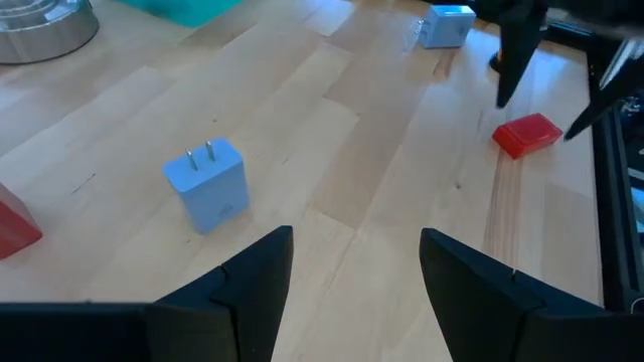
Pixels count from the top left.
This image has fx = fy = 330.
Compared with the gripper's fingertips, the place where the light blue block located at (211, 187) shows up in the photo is higher.
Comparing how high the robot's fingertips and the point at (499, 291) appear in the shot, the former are higher.
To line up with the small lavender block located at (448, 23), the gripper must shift right.
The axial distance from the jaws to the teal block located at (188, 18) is 346 mm.
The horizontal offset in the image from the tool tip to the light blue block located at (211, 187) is 84 mm left.
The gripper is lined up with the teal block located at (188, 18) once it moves 179 mm left and 112 mm up.
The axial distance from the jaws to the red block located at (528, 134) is 226 mm.
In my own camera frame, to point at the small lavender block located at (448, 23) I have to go up.
